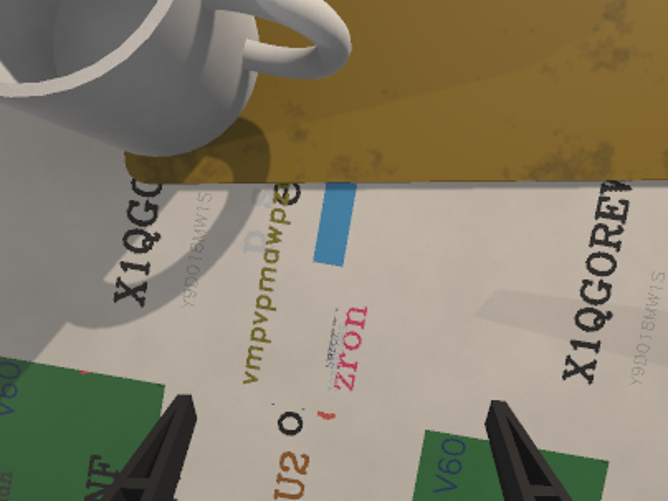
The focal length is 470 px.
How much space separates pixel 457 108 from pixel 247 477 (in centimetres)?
17.1

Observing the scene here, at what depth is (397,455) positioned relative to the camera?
191 millimetres

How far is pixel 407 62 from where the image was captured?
0.604 feet

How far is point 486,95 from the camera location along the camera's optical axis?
18.4 centimetres

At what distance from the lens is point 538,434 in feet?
0.620

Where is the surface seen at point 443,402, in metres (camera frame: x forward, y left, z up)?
(0.190, -0.045, -0.062)

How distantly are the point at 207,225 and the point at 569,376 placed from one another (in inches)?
6.26

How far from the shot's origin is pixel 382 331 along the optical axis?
19.0cm

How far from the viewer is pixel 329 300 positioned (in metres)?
0.190

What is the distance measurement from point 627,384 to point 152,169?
0.210 m

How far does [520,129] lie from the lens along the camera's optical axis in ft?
0.603

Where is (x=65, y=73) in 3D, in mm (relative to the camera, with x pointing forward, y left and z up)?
(184, 102, 67)

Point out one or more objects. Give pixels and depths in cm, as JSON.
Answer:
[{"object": "mug", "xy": [93, 12], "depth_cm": 18.3}]

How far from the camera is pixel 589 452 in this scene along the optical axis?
0.619 feet
